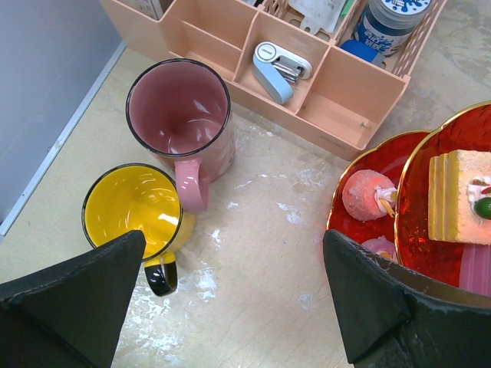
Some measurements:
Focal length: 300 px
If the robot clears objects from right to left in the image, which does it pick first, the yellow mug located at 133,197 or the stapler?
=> the stapler
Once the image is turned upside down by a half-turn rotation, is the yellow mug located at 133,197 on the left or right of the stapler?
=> right
